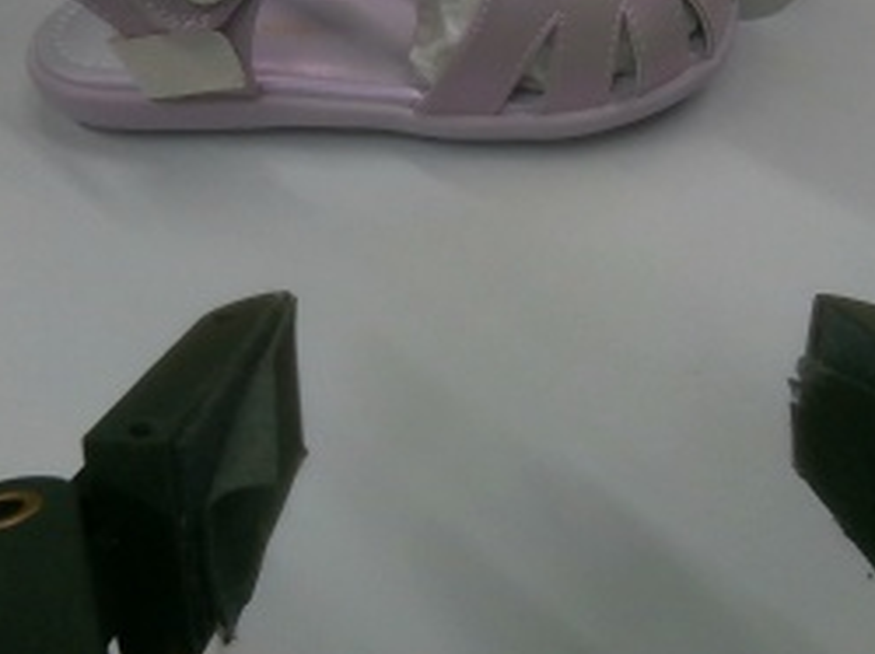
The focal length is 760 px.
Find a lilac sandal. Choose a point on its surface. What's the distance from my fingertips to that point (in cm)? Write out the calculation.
Where the fingertips would meet: pixel (538, 331), depth ≈ 11.2 cm
Lilac sandal: pixel (173, 50), depth ≈ 16.3 cm
Forward = object depth - fingertip depth = 16.3 - 11.2 = 5.1 cm
Right of the fingertips ≈ -7.4 cm
Down from the fingertips ≈ -5.7 cm
Total distance = √(forward² + right² + down²) = √(5.1² + (-7.4)² + (-5.7)²) = 10.6 cm
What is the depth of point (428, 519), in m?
0.130
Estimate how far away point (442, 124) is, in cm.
18.0
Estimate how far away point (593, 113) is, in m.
0.179
